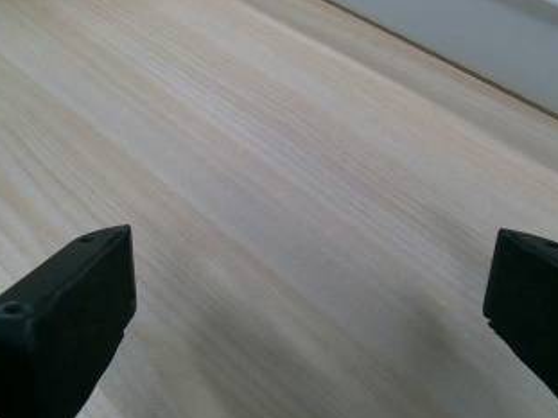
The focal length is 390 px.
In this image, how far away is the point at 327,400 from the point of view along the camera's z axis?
0.10 metres

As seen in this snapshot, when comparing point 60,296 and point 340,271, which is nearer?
point 60,296

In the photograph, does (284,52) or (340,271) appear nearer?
(340,271)

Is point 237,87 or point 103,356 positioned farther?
point 237,87

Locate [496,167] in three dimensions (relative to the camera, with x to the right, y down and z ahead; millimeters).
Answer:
(72, -14, 131)

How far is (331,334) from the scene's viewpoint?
11.1 cm

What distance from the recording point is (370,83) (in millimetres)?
147

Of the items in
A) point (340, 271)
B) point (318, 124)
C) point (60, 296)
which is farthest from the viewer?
point (318, 124)

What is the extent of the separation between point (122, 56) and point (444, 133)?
128 mm

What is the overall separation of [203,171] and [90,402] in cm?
7.7

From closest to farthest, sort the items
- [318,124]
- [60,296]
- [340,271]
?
[60,296] < [340,271] < [318,124]

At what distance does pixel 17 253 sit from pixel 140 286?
0.04 meters

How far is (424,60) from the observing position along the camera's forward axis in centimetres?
15.0

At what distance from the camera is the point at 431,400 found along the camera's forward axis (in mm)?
103

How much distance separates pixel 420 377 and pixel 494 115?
0.306ft

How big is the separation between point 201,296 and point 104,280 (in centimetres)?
4.7

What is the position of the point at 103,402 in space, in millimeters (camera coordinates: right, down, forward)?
(-48, 53, 105)

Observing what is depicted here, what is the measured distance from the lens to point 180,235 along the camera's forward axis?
0.12 metres

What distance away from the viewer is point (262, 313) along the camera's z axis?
0.11m

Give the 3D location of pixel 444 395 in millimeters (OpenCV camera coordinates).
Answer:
(44, 50, 104)

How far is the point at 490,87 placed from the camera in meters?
0.14

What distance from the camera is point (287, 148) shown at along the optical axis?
0.14 metres

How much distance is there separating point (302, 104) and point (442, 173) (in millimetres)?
54
